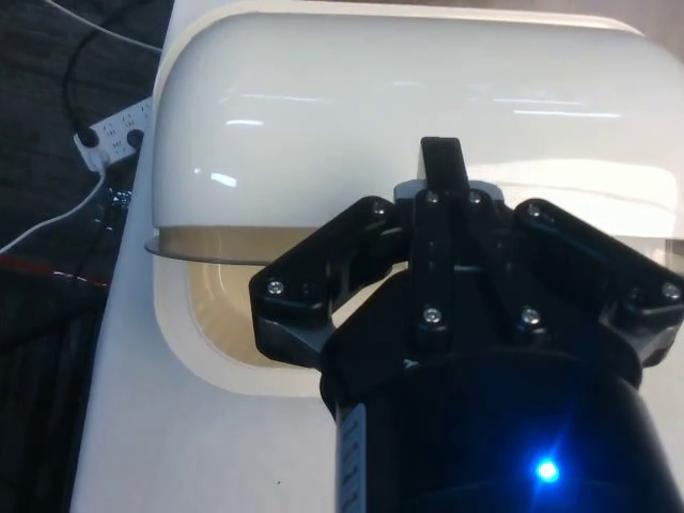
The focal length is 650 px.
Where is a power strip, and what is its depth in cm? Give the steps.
Pixel: (112, 130)
Opposite edges: (110, 116), (129, 155)
Size in pixels = sqrt((129 - 110)^2 + (155 - 116)^2) = 43 px
Real size ≈ 8.6 cm
Depth = focal length * real size / size in pixels = 650 * 8.6 / 43 = 130.0 cm
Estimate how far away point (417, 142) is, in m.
0.316
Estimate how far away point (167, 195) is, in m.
0.319
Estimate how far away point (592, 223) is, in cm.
31.6
